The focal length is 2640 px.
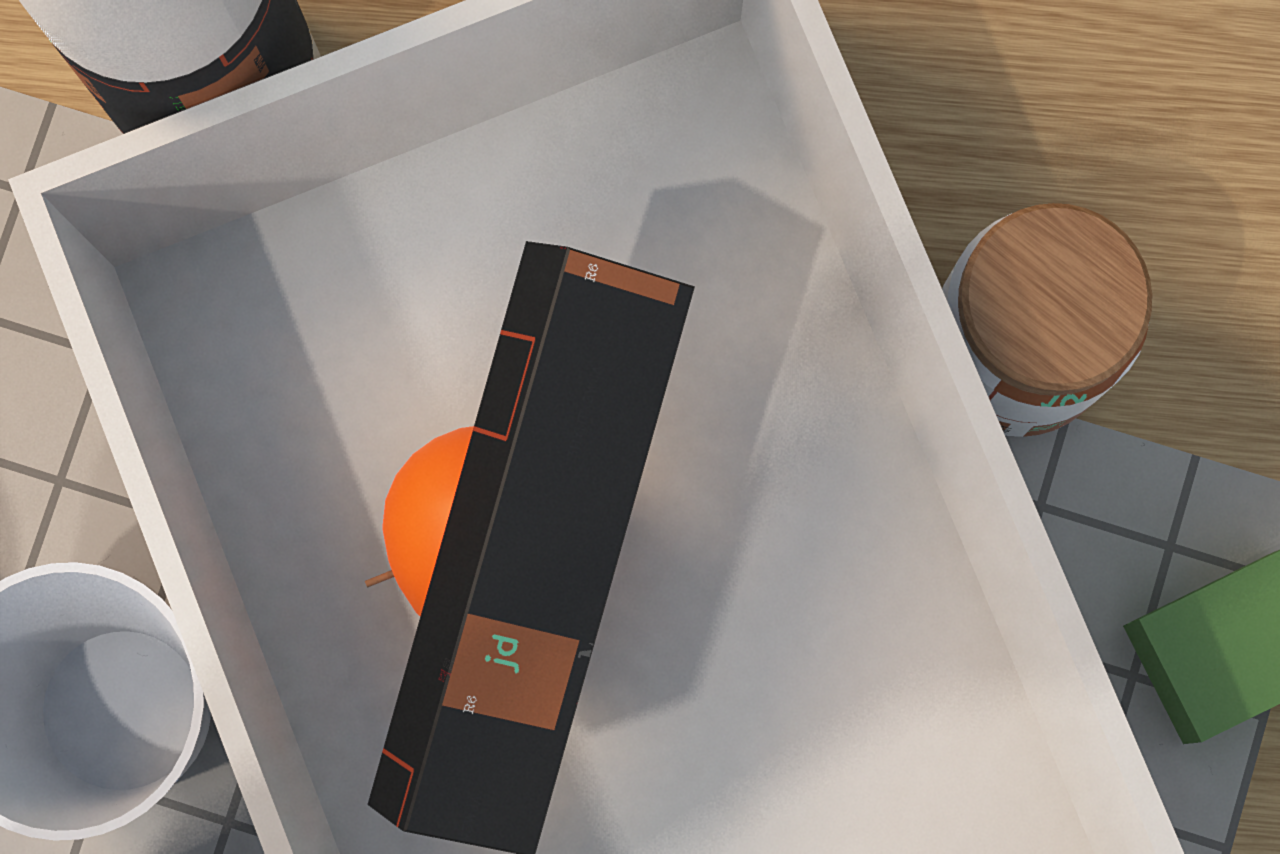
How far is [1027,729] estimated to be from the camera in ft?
3.040

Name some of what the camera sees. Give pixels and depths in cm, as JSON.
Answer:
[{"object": "cup", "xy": [91, 701], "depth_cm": 92.8}, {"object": "box", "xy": [529, 549], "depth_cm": 82.6}]

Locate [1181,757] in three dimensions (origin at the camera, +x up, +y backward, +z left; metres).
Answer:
(-0.116, -0.928, -0.190)

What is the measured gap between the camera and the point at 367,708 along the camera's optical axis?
3.045ft

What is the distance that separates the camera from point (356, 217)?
95.3 centimetres

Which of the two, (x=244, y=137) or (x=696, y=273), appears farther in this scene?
(x=696, y=273)

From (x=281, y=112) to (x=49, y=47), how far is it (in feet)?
0.511

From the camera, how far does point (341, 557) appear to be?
3.070 ft

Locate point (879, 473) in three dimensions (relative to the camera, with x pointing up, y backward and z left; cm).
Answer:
(-1.7, -93.9, -8.5)

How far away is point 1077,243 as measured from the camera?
2.805 feet

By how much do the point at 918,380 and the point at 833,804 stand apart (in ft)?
0.504

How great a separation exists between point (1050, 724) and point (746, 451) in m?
0.143

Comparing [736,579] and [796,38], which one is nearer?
[796,38]

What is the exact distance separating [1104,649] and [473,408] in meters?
0.240

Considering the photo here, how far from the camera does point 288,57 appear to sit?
873mm

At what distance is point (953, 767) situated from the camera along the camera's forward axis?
3.034 ft

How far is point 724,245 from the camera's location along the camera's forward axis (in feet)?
3.121

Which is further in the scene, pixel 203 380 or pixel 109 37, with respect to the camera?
pixel 203 380
